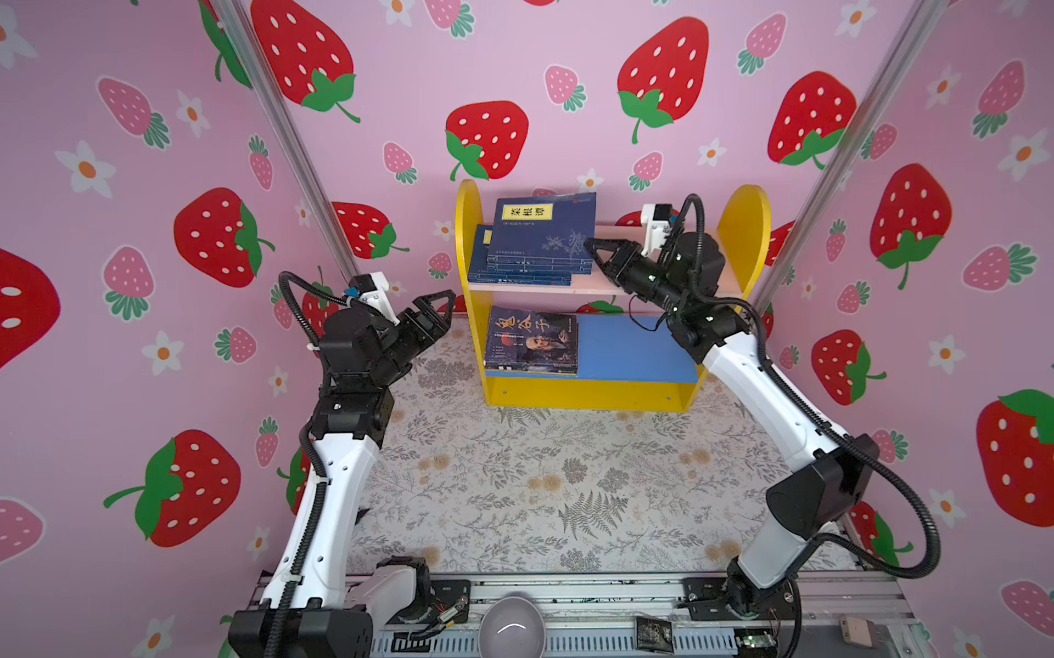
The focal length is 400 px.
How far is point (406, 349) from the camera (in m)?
0.591
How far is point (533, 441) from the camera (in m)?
0.974
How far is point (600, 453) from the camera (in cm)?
95.5
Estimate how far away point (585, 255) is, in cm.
68.9
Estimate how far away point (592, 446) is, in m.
0.962
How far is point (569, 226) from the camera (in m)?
0.705
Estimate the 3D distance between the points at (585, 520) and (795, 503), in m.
0.465
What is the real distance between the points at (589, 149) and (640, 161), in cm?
12.3
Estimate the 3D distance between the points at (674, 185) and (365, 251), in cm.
82.8
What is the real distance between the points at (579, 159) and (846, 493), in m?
0.809
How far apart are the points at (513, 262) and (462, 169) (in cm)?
38.5
